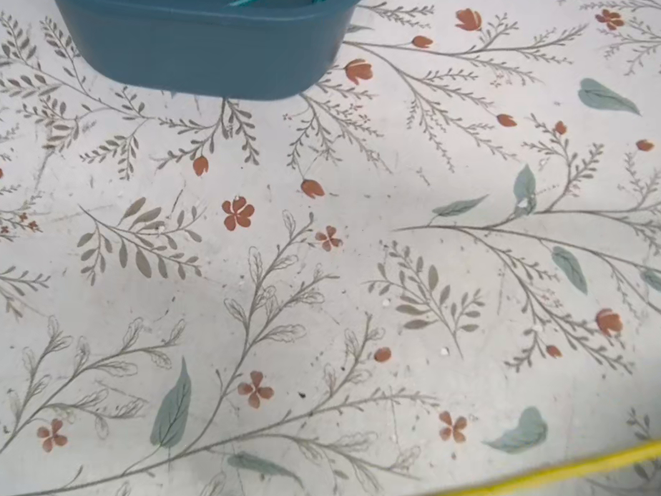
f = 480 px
camera depth of the spot at <225, 235> = 8.9 inches
the spot at <127, 358> ↔ the spot at <547, 145> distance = 9.2 inches
the spot at <492, 260> vs the spot at <477, 1> nearer camera = the spot at <492, 260>
camera-to-spot at <613, 471> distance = 8.8 inches
